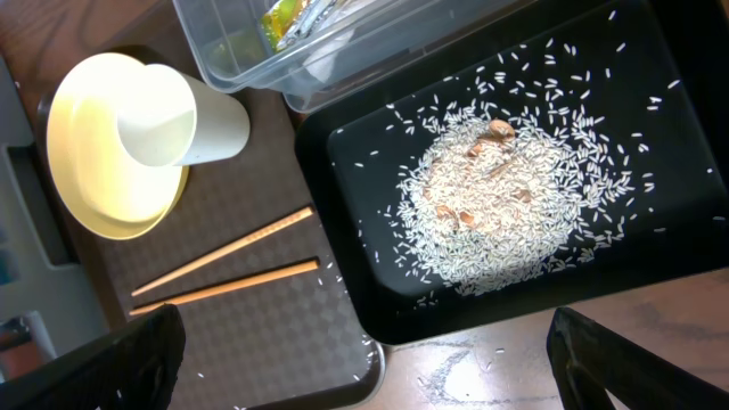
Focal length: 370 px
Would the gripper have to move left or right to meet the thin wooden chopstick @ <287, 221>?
left
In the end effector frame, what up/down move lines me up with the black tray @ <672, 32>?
up 2.9 inches
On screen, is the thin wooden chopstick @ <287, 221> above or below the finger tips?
above
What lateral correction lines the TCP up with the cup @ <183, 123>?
left 5.7 inches
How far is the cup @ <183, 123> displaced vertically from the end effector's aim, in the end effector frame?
up 0.2 inches
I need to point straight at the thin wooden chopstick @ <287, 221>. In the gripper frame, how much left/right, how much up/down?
left 2.7 inches, down 3.3 inches
